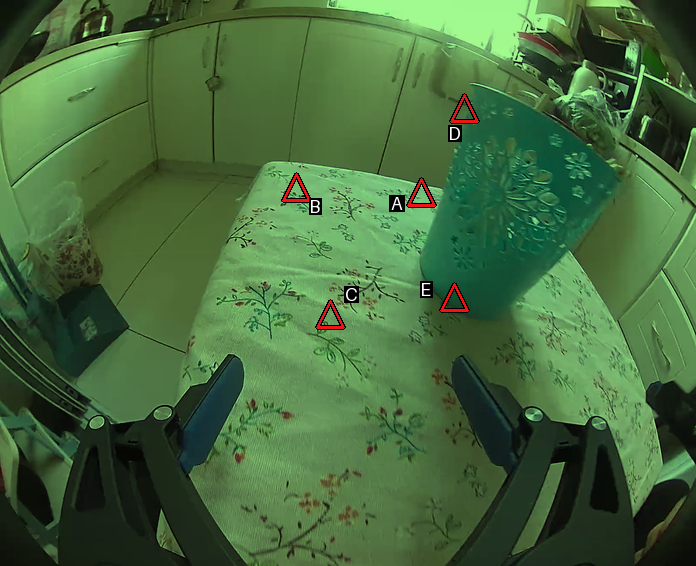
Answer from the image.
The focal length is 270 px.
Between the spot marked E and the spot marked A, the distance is 18.6 cm.
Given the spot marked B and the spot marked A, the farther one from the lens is the spot marked A.
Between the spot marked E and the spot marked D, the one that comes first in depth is the spot marked E.
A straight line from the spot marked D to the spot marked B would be 86.3 cm long.
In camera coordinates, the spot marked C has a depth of 17.6 cm.
